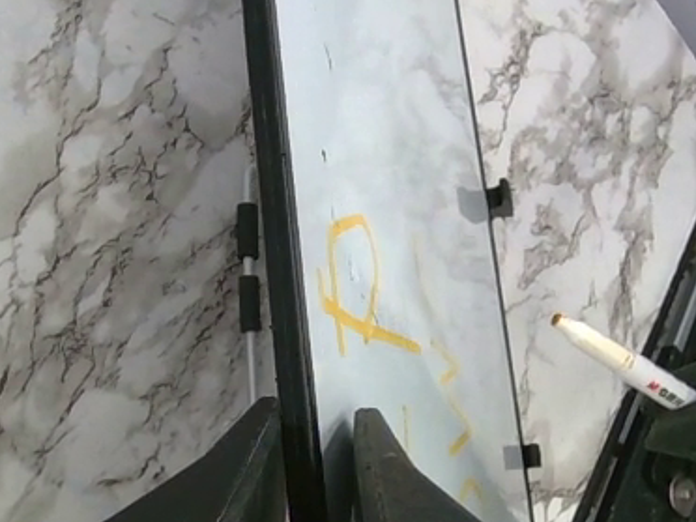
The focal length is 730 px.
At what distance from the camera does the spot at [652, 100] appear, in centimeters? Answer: 60.4
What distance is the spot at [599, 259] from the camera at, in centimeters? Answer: 51.6
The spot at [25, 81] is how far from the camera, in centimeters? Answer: 32.2
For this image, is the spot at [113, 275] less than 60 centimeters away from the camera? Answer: yes
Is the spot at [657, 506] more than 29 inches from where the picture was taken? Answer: no
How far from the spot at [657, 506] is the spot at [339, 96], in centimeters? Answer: 42.1
